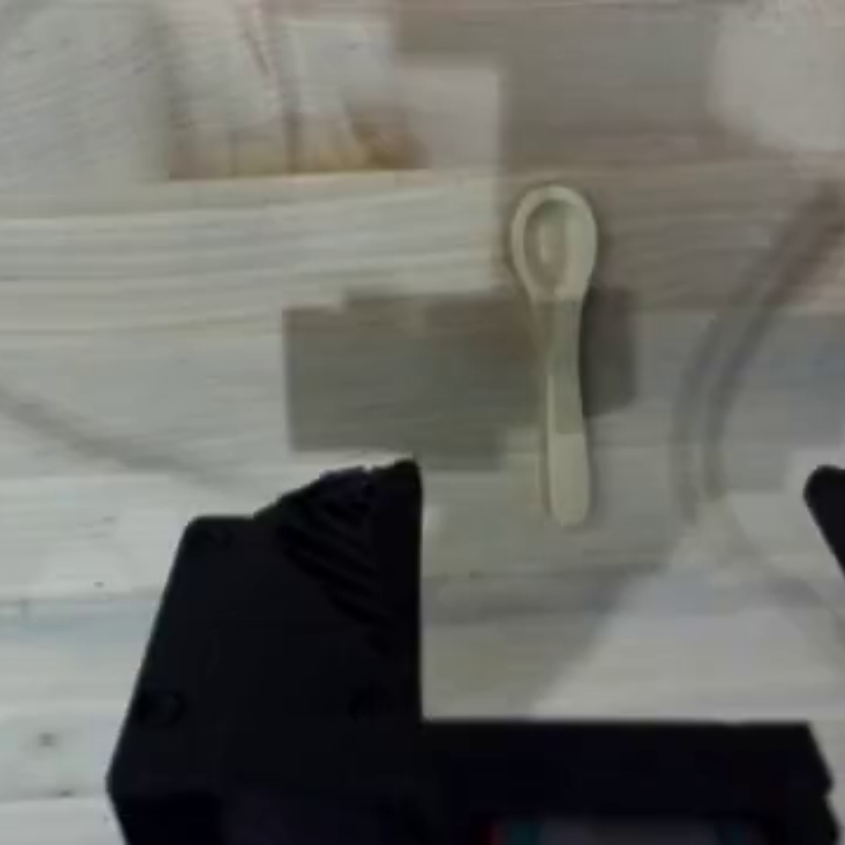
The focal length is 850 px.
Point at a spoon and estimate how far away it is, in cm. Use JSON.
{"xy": [555, 226], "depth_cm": 25.6}
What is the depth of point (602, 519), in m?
0.295
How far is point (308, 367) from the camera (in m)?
0.269
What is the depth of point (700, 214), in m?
0.257
